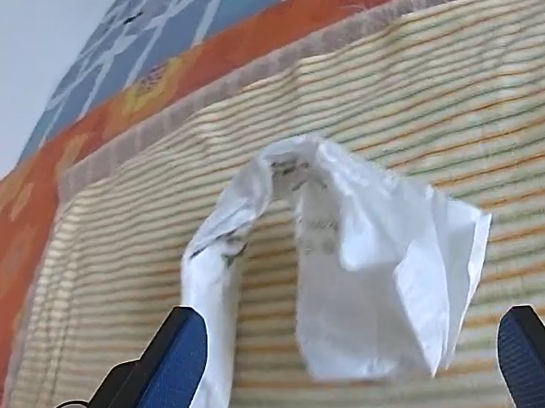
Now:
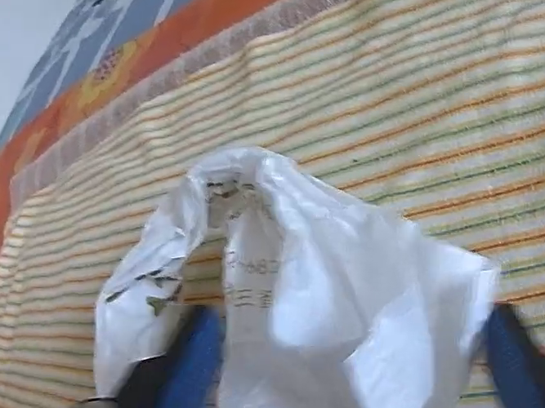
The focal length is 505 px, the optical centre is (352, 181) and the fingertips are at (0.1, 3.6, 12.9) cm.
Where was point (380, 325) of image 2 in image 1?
[410, 253]
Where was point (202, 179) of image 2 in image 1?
[268, 160]
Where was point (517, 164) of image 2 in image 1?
[505, 150]
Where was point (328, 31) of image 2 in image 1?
[363, 55]
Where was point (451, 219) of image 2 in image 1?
[457, 188]
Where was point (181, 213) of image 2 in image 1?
[250, 187]
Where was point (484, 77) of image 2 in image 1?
[483, 90]
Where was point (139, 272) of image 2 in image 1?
[217, 232]
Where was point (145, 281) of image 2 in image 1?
[220, 241]
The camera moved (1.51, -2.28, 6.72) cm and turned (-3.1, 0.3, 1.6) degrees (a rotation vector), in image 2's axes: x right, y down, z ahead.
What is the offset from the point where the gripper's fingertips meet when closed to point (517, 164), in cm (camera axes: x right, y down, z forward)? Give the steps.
Same point in image 1: (505, 150)
Lens distortion: small
With the camera's turn undone = (505, 150) rotated by (3.1, -0.3, -1.6) degrees = (502, 118)
Parallax in y = 118 - 164 = -46 px
Pixels from centre = 118 - 181 = -63 px
Depth = (focal length · move down - pixels from centre · move ahead) / parallax = (505 · (-2.28) - (-63) · 6.72) / (-46) = (-1151.4 - (-423.36)) / (-46) = -728.04 / (-46) = 15.8 cm
Right of the camera ≈ 5.4 cm
Down from the camera ≈ -0.6 cm
Offset = (right, down, depth) - fingertips = (5.4, -0.6, 15.8) - (0.1, 3.6, 12.9) = (5.3, -4.2, 2.9) cm
Between the fingers? no
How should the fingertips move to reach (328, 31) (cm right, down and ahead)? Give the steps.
Same point in image 1: (363, 55)
Lens distortion: small
With the camera's turn undone = (363, 55) rotated by (3.1, -0.3, -1.6) degrees = (357, 25)
Parallax in x = 357 - 328 = 29 px
Pixels from centre = 357 - 352 = 5 px
Depth = (focal length · move right - pixels from centre · move ahead) / parallax = (505 · 1.51 - 5 · 6.72) / 29 = (762.55 - 33.6) / 29 = 728.95 / 29 = 25.1 cm
Right of the camera ≈ -1.2 cm
Down from the camera ≈ -7.7 cm
Offset = (right, down, depth) - fingertips = (-1.2, -7.7, 25.1) - (0.1, 3.6, 12.9) = (-1.3, -11.3, 12.2) cm
Between the fingers? no
